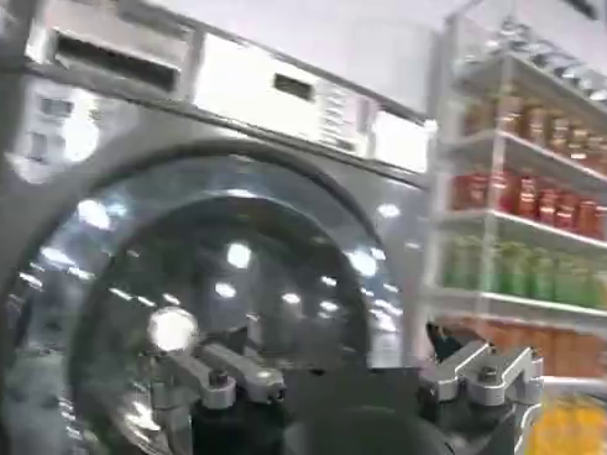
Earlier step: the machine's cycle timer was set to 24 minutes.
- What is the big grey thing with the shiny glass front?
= It looks like a large front-loading washing machine or dryer.
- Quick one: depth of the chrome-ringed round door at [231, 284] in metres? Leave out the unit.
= 0.64
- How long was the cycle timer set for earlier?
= 24 minutes
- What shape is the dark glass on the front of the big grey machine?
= It is round.
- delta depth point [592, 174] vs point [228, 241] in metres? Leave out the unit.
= 1.24
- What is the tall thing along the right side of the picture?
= It is a white shelving rack filled with rows of colourful containers.
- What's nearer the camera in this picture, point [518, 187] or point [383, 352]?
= point [383, 352]
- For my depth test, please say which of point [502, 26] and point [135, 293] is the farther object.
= point [502, 26]
